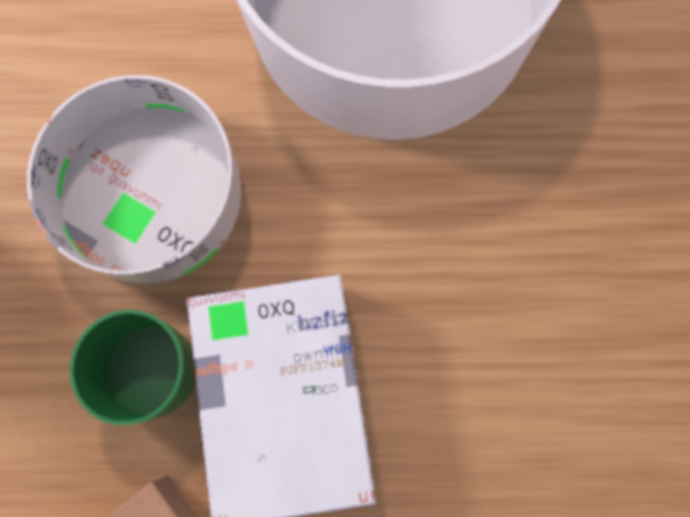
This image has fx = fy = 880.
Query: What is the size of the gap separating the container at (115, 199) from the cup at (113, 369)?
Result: 1.6 centimeters
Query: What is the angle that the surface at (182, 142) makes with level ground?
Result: 0°
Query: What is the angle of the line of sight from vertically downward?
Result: 9°
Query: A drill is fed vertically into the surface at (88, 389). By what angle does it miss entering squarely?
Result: 87°
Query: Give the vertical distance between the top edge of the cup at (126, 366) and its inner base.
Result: 4.2 centimeters
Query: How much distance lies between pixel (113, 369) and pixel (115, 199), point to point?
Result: 8.1 centimeters
